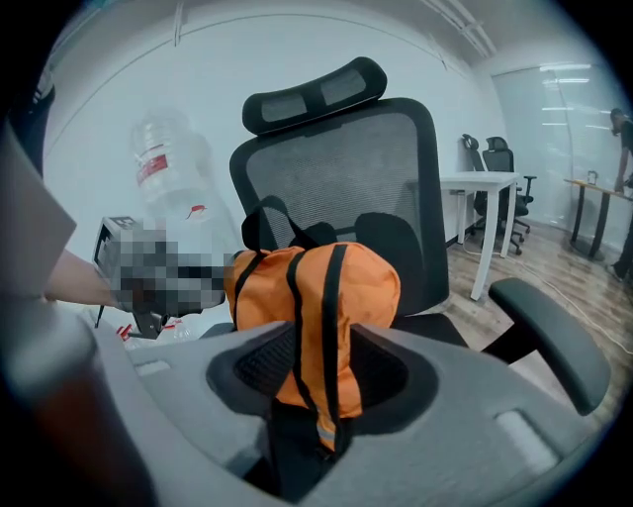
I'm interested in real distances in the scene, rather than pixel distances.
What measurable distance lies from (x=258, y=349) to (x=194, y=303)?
12.8 centimetres

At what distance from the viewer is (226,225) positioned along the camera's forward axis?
62.2 cm

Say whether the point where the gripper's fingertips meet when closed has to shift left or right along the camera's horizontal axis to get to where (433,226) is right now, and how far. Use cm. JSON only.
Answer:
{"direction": "right", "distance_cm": 27.2}

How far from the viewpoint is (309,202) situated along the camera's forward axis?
1.170ft

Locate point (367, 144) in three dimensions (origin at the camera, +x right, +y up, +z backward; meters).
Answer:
(0.114, 0.245, -0.297)

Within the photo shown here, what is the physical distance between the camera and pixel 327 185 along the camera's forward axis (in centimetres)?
33.9

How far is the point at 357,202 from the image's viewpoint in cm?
32.9

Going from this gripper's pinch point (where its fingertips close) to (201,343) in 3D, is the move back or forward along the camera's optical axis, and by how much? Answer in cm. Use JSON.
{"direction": "back", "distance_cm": 5.2}

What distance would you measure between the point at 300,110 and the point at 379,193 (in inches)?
11.84

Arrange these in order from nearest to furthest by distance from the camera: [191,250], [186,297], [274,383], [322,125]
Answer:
[274,383], [186,297], [322,125], [191,250]

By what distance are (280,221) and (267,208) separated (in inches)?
2.03

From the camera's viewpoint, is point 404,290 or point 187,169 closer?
point 404,290

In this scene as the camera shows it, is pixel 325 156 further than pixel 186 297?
Yes

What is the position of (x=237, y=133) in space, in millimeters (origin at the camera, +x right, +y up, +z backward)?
(-388, 561, -563)

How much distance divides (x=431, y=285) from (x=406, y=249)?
13.5 centimetres

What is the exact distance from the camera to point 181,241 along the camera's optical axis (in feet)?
1.30

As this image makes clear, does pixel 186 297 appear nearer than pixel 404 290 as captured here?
Yes

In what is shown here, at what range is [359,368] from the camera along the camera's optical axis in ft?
0.29

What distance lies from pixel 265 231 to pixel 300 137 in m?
0.26

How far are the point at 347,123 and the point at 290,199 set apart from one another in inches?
9.35

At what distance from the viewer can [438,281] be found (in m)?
0.32

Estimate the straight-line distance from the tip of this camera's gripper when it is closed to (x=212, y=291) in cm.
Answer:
12.1

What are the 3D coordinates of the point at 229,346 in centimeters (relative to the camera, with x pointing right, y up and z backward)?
(-4.3, -4.7, -6.0)

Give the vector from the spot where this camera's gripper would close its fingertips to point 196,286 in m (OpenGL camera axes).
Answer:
(-0.128, 0.012, -0.030)

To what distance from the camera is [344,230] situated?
345mm

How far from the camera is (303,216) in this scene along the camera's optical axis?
366mm

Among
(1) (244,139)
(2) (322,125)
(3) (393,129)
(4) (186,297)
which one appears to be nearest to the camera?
(4) (186,297)
